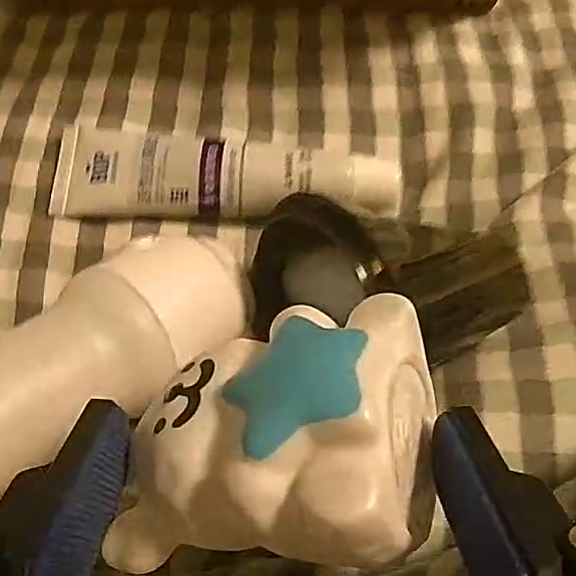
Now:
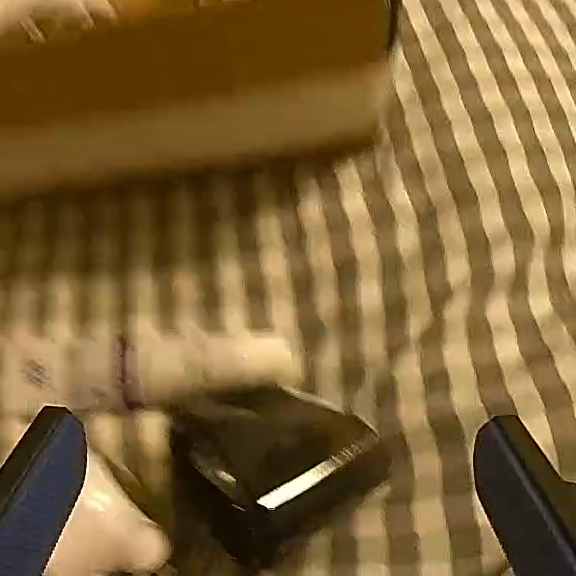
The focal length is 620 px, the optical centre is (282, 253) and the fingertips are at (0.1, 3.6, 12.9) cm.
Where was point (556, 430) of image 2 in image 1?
out of view
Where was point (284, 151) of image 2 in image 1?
out of view
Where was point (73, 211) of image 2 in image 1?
[164, 16]
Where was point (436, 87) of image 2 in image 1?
out of view
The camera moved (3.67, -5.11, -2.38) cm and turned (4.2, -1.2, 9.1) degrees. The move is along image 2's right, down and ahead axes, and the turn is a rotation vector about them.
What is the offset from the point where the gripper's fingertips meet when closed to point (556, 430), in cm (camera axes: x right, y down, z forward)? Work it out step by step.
Same point in image 1: out of view, so can't triangulate
Estimated depth ≈ 17.1 cm
Right of the camera ≈ 8.4 cm
Down from the camera ≈ 5.4 cm
From the fingertips = (right, down, depth) − fingertips = (8.4, 5.4, 17.1) − (0.1, 3.6, 12.9) = (8.3, 1.8, 4.2) cm
Between the fingers? no
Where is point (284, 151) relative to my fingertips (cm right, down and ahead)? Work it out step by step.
Same point in image 1: out of view, so can't triangulate
Estimated depth ≈ 25.2 cm
Right of the camera = (x − centre x) × depth ÷ focal length = (284 − 282) × 25.2 ÷ 620 = 0.1 cm
Down from the camera = (y − centre y) × depth ÷ focal length = (151 − 253) × 25.2 ÷ 620 = -4.1 cm
From the fingertips = (right, down, depth) − fingertips = (0.1, -4.1, 25.2) − (0.1, 3.6, 12.9) = (0.0, -7.7, 12.3) cm
Between the fingers? no
